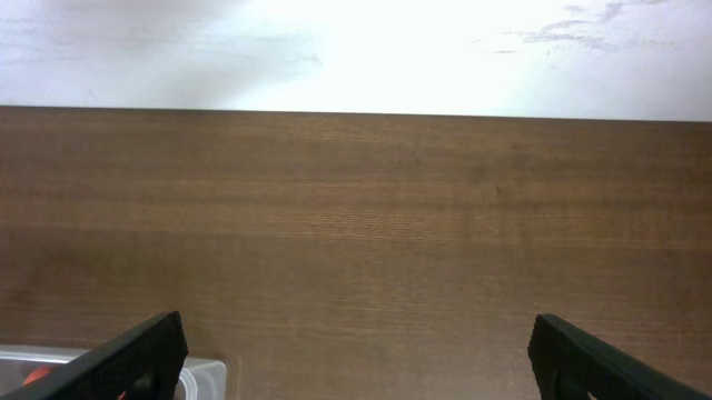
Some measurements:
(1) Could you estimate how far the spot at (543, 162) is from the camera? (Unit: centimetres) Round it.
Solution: 40 cm
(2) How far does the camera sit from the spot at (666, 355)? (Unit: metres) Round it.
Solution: 0.35 m
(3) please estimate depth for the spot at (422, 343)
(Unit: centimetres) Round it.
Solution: 36 cm
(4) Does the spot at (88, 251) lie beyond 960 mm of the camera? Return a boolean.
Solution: false
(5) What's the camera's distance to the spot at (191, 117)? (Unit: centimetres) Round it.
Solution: 44 cm
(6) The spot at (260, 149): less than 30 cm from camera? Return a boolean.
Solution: false
